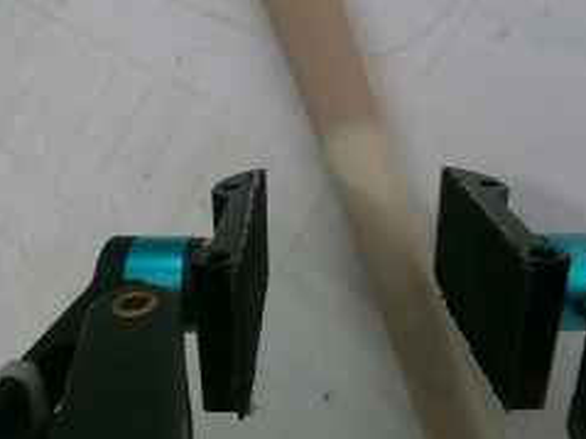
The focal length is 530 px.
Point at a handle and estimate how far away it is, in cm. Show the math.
Pixel: (356, 158)
Opposite edges: (341, 204), (404, 182)
Size in pixels = sqrt((404 - 341)^2 + (204 - 182)^2) = 67 px
True size: about 1.7 cm
Distance = focal length * true size / size in pixels = 530 * 1.7 / 67 = 13.4 cm
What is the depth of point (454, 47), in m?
0.135
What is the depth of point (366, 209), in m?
0.132
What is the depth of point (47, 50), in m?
0.210
